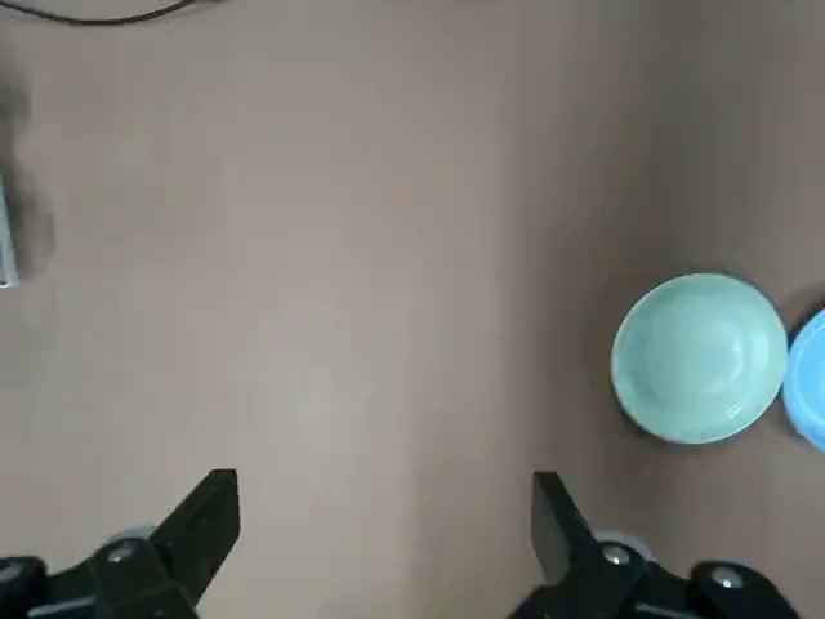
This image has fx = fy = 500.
Q: Find the distance between the green plate near (700,347) and the camera. Give it in cm. No need to be exact. Just the number.
A: 59
Q: Exceeds 30 centimeters in width: the green plate near (700,347)? (Y/N)
A: N
Q: The blue plate near (803,393) is how far from the green plate near (700,347) (cm)? No need to be exact. Just the number.
A: 14
